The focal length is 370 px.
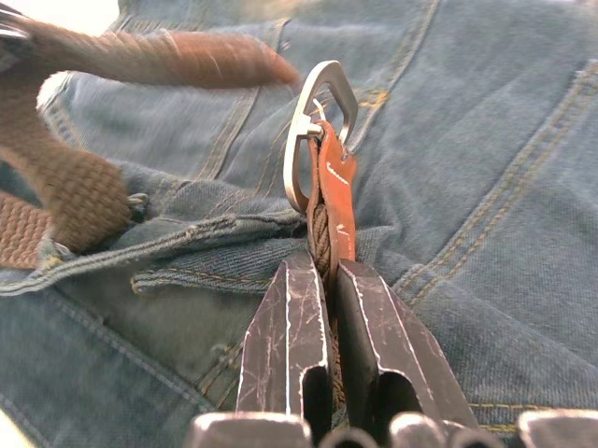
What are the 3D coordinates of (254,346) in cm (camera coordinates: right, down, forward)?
(-0.8, 2.2, 6.4)

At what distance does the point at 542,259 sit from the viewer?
0.139m

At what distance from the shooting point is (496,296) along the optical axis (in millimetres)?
133

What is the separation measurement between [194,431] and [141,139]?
203 millimetres

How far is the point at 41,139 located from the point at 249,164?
8.8 cm

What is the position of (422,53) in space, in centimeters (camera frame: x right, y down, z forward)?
(7.0, -9.5, 20.5)

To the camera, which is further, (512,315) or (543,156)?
(543,156)

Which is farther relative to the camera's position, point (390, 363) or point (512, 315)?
point (512, 315)

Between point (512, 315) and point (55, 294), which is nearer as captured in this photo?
point (512, 315)

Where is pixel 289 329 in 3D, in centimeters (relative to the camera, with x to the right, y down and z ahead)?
(-0.2, 1.9, 6.5)

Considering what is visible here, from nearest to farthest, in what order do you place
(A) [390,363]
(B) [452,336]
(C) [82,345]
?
(A) [390,363], (B) [452,336], (C) [82,345]

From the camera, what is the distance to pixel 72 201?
5.67 inches

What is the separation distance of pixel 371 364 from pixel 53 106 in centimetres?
28.1

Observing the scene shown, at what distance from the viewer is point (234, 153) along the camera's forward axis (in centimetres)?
19.5

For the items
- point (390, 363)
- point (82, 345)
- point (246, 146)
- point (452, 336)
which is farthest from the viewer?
point (246, 146)

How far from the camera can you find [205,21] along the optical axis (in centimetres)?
27.6

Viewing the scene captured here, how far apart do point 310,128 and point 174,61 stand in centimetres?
4.7

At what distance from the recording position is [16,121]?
0.430 feet

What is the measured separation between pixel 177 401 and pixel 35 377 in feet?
0.231

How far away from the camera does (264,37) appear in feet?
0.805

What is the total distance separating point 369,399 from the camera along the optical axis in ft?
0.205

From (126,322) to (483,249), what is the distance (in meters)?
0.146

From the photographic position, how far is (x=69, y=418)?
0.460 ft
